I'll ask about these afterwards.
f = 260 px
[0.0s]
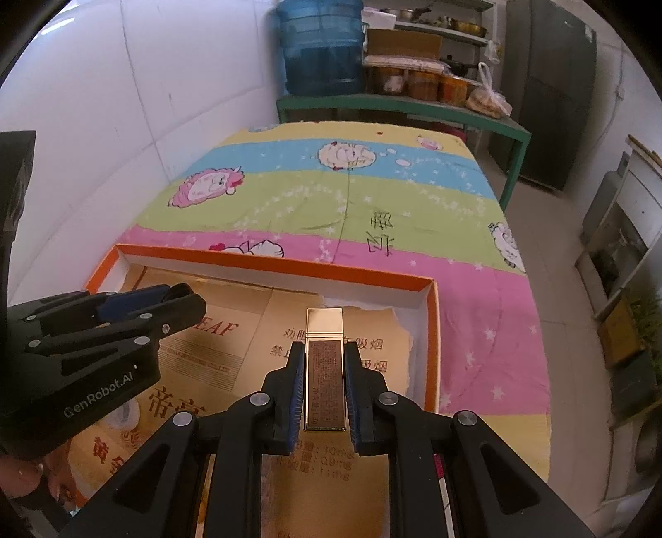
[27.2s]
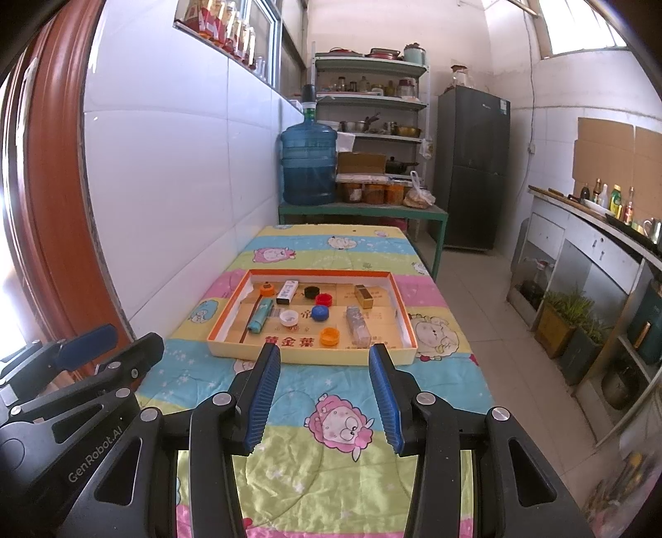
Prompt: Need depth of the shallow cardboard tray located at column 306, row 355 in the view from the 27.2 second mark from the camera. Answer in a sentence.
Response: I'd estimate 335 mm.

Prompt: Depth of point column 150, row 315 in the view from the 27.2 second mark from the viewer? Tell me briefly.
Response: Close to 340 mm.

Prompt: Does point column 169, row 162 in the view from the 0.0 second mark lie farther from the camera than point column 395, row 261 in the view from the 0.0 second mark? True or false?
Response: True.

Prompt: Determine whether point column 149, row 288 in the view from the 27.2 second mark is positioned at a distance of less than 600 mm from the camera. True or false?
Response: True.

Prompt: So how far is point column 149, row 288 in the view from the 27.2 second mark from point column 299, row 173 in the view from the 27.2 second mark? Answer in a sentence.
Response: That's roughly 951 mm.

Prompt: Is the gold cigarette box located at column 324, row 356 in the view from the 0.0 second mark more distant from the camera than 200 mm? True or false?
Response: False.

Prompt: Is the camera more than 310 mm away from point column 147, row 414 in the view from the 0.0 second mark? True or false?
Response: False.

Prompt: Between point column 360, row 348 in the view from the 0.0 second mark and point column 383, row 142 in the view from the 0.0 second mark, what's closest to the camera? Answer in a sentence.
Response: Point column 360, row 348 in the view from the 0.0 second mark is closer to the camera.

